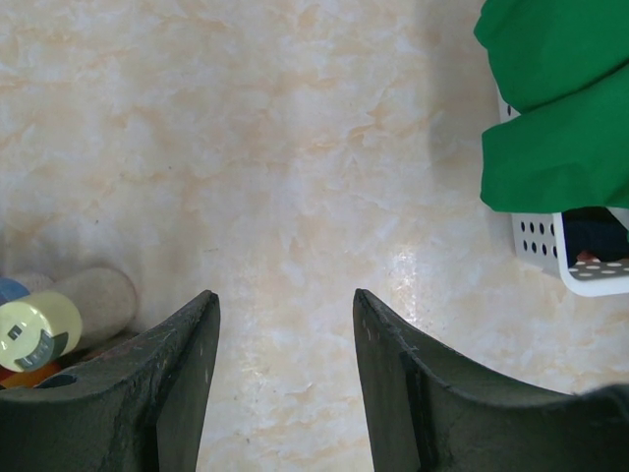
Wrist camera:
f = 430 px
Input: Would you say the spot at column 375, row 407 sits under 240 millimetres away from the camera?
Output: yep
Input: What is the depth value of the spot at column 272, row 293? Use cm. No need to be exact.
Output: approx. 37 centimetres
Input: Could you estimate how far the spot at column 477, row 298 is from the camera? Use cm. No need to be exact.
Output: approx. 36 centimetres
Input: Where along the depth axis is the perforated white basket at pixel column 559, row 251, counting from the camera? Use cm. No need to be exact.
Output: approx. 28 centimetres
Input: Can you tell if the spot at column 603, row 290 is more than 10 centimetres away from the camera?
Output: yep
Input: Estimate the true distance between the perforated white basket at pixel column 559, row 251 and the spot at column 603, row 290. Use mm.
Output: approx. 37 millimetres
